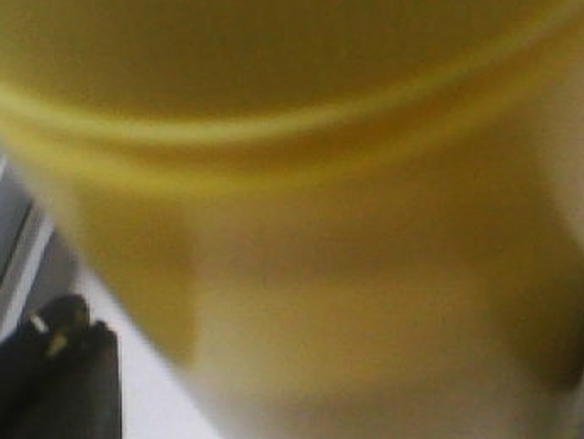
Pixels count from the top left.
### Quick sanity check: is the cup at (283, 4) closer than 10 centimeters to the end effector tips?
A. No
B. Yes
B

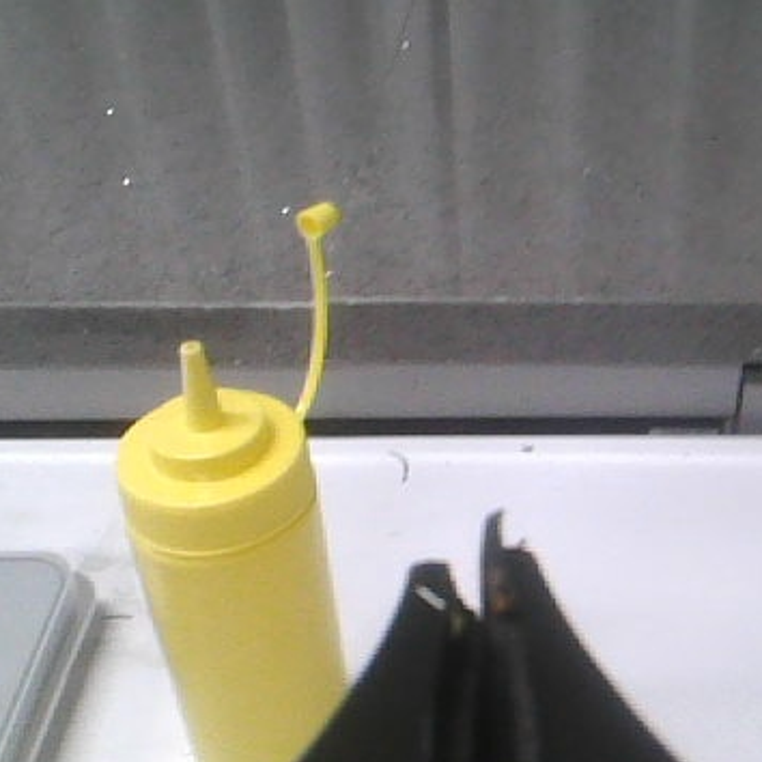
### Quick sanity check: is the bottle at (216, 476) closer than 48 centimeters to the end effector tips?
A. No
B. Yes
B

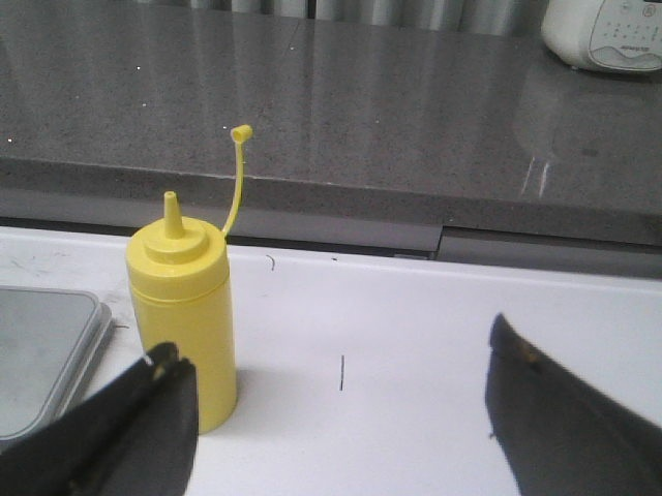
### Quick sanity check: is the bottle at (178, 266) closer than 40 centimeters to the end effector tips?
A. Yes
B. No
A

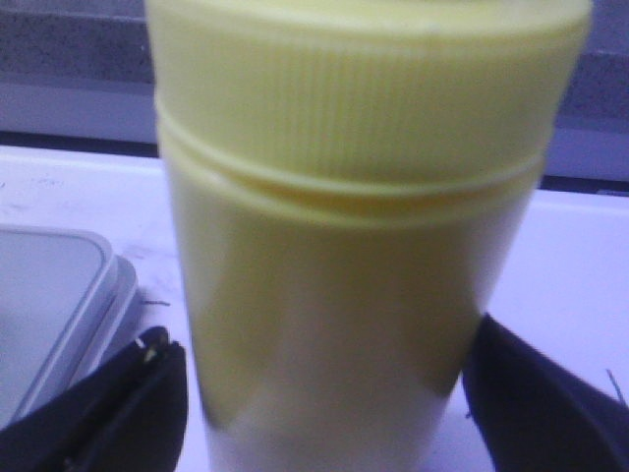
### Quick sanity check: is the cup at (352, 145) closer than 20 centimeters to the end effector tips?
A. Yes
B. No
A

